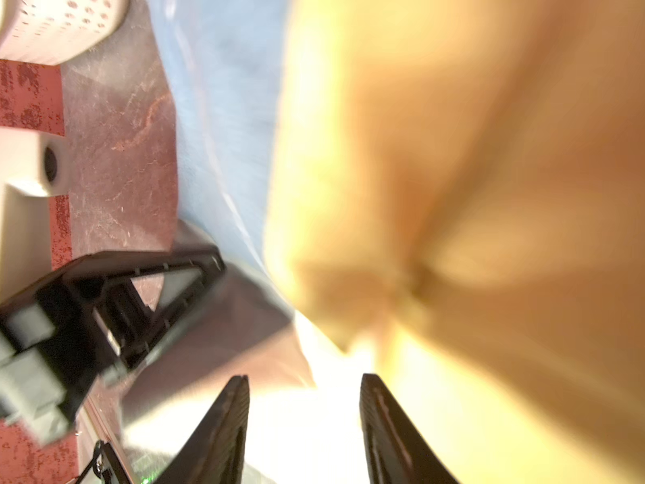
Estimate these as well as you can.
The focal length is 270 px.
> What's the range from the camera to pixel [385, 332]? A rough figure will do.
129 millimetres
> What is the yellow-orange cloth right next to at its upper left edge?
A light blue cloth.
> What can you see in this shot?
Yellow-orange and light blue cloth, a white container with holes, a black gripper-like part at the left, two dark gripper fingers at the bottom, and a reddish patterned surface.
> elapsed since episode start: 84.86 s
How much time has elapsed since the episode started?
84.86 s have elapsed since the episode started.
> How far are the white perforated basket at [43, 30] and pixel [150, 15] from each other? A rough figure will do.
102 millimetres
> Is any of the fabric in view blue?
Yes, some is light blue.
